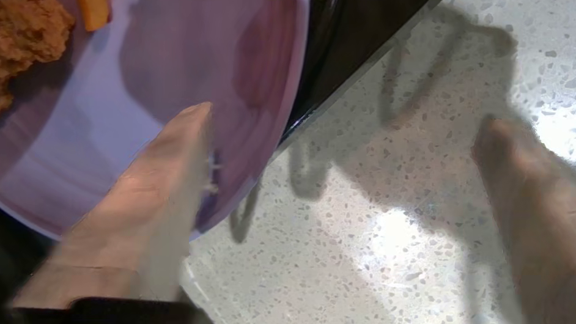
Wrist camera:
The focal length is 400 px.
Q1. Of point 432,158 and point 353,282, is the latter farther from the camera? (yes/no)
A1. yes

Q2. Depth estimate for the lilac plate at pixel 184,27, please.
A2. 0.150 m or so.

